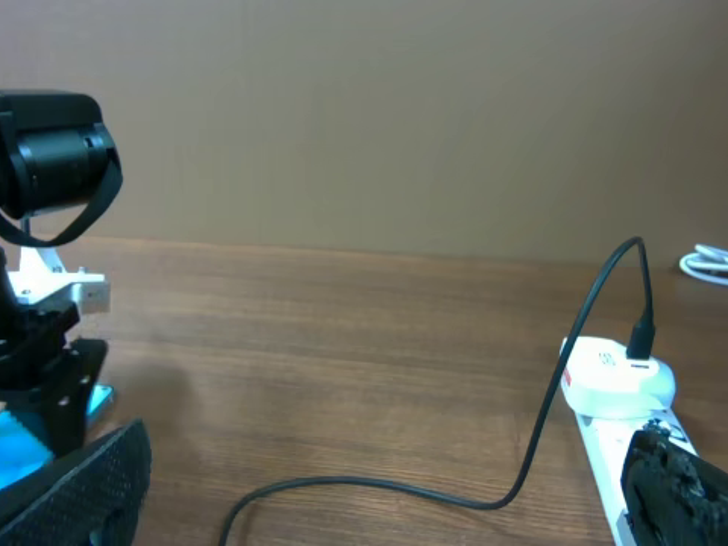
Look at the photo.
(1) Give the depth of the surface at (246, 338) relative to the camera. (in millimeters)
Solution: roughly 463 mm
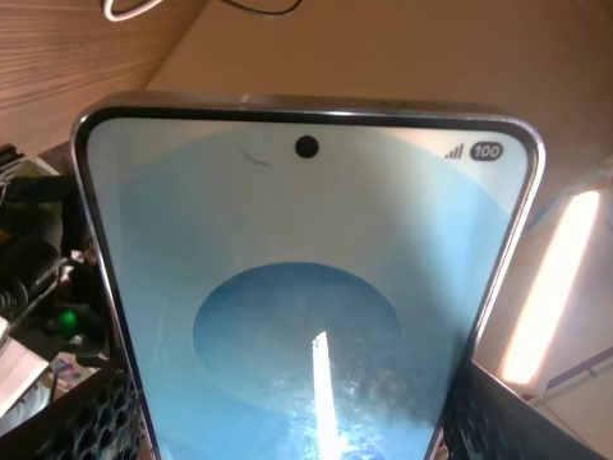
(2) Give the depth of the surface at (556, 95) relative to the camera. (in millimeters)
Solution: roughly 793 mm
